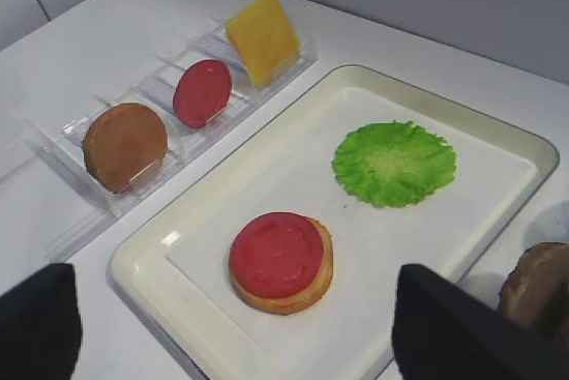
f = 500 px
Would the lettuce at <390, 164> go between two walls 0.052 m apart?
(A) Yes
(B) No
(B) No
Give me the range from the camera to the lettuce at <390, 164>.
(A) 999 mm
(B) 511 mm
(B) 511 mm
